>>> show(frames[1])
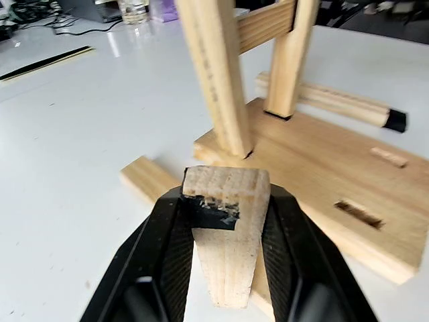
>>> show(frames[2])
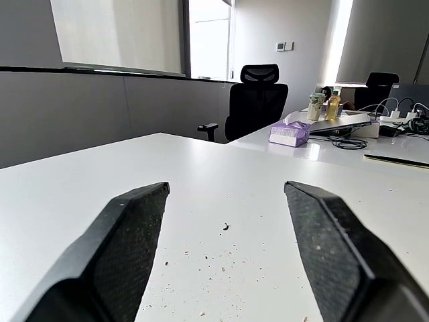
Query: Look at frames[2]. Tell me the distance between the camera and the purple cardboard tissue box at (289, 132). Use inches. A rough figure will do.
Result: 25
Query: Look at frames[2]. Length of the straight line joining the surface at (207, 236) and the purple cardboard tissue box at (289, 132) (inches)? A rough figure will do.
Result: 20
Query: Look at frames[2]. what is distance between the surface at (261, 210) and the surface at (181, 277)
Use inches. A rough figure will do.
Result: 6
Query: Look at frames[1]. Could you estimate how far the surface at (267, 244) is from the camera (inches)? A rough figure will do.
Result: 3
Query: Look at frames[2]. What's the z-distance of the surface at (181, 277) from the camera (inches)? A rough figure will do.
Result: 8
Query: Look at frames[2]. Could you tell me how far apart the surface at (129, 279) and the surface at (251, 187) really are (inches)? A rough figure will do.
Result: 13
